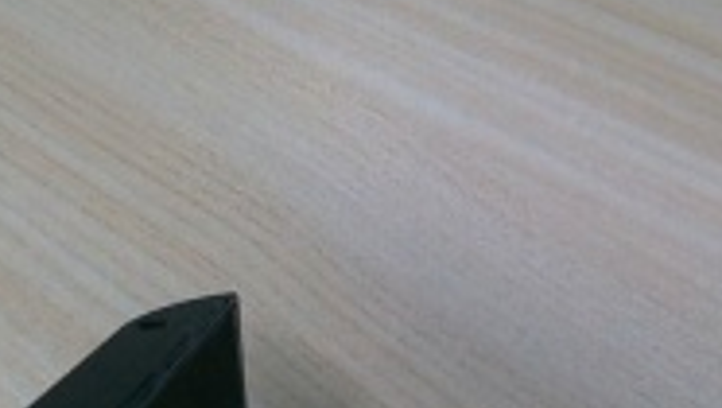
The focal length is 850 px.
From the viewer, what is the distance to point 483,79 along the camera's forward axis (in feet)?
0.437

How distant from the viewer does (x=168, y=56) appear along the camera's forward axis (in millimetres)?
144

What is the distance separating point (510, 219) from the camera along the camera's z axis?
0.118 m

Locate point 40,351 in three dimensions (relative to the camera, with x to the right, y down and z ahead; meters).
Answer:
(-0.041, 0.019, 0.116)

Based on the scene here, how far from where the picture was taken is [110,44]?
14.7cm

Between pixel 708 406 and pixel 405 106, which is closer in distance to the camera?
pixel 708 406

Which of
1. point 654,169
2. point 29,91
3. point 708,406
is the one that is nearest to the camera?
point 708,406

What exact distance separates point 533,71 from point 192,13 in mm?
58

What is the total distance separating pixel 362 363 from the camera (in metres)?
0.108

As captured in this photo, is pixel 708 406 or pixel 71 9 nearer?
pixel 708 406

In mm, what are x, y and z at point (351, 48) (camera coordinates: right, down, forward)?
(-1, -25, 140)

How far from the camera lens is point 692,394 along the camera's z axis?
99mm

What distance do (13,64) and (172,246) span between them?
0.155ft

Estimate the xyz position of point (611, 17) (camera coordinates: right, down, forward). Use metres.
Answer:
(0.042, -0.031, 0.138)

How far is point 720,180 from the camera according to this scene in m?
0.117

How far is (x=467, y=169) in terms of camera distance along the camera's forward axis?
12.4cm

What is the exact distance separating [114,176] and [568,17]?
0.247 feet

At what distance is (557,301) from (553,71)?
0.135 ft

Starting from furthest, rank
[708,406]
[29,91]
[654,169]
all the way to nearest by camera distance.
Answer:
[29,91]
[654,169]
[708,406]

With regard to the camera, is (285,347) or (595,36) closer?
(285,347)

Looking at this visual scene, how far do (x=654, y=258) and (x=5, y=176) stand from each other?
9.5cm

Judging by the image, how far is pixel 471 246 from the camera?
0.381ft

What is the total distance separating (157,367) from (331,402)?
3.7cm
